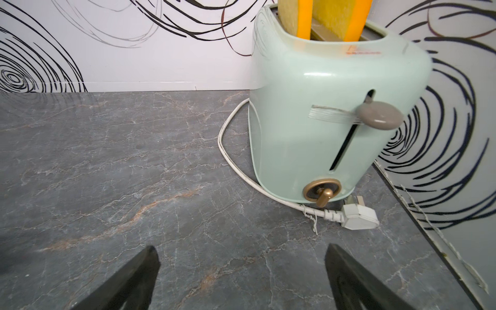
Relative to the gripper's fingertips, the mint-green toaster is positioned 0.056 m right, 0.060 m up and 0.064 m forward.
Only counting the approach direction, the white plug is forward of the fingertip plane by 0.079 m.
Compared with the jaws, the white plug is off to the right.
